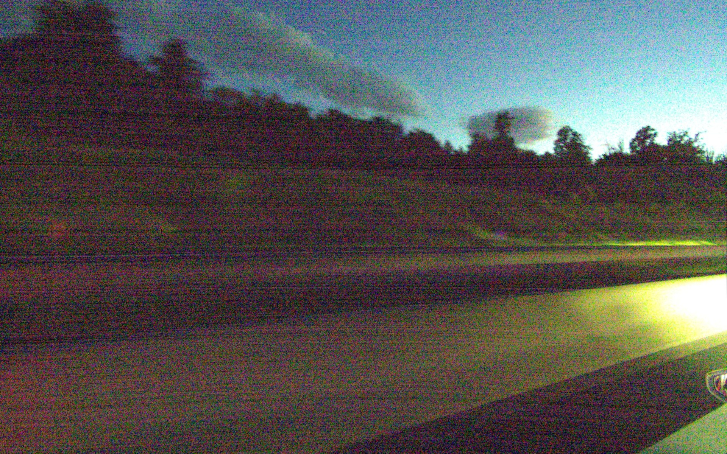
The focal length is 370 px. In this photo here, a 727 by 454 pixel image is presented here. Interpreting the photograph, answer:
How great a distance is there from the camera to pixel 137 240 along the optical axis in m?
19.6

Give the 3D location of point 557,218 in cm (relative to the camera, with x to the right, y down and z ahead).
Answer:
(2351, -130, 4570)

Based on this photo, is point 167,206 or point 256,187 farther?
point 256,187

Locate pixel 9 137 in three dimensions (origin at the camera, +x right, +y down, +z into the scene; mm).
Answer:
(-21995, -5500, 22999)

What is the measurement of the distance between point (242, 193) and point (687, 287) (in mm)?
24104

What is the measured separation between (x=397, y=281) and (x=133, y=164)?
2782 centimetres

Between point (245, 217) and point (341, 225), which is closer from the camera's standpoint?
point (245, 217)

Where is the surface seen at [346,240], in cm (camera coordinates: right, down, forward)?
(-139, 71, 2645)

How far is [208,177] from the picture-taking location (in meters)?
28.1

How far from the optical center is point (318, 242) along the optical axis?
2499 centimetres

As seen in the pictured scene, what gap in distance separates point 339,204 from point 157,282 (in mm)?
27263

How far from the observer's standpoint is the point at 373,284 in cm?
465

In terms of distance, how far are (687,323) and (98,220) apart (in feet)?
80.4

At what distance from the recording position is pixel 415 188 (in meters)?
38.4

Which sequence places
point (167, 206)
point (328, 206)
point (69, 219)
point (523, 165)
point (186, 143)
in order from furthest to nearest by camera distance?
point (523, 165) → point (186, 143) → point (328, 206) → point (167, 206) → point (69, 219)

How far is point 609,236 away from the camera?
4486 centimetres

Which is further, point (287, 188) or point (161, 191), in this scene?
point (287, 188)

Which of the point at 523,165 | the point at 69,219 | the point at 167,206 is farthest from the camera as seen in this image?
the point at 523,165

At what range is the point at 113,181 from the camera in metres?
24.1

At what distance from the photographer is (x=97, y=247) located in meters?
17.1

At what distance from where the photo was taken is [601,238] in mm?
43209

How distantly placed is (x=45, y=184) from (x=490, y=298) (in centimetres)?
2702

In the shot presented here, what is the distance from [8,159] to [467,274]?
28874mm
